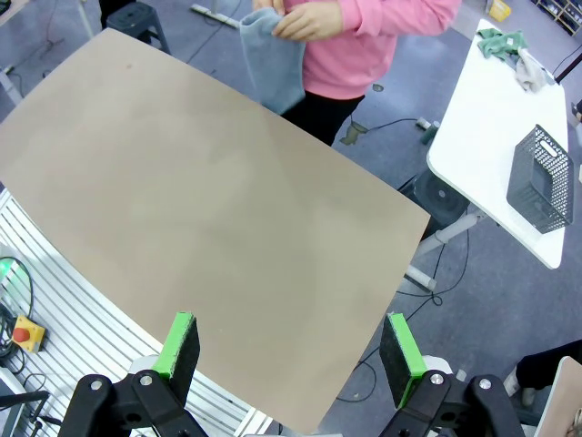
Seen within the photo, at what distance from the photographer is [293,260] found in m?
0.699

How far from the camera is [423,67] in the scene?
7.517ft

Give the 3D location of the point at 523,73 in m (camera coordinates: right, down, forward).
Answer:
(1.043, -0.689, 1.119)

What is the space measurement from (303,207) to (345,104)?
0.439 meters

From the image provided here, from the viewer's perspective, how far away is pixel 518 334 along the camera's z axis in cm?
164.4

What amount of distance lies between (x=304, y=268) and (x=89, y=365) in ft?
1.955

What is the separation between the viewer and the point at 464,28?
2678 millimetres

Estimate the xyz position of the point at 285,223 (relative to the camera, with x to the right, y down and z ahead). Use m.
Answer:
(-0.016, -0.004, 0.725)

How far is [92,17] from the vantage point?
204.2 centimetres

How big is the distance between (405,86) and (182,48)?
63.73 inches

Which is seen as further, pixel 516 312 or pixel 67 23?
pixel 67 23

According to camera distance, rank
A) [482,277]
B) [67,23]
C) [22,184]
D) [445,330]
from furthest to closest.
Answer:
[67,23] → [482,277] → [445,330] → [22,184]

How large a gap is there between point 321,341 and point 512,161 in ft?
2.856

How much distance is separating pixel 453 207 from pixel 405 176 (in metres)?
0.566

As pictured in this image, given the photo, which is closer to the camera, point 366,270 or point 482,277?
point 366,270

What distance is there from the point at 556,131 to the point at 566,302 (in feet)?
4.851

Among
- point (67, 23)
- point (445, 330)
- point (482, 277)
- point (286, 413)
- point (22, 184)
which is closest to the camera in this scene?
point (286, 413)

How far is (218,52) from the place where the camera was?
2023 mm

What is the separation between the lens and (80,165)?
27.30 inches

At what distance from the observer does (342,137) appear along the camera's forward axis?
190.5cm

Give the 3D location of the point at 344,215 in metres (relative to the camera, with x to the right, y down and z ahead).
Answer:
(0.118, -0.023, 0.754)

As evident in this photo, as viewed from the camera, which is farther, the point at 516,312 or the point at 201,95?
the point at 516,312

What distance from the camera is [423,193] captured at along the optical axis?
4.467 ft
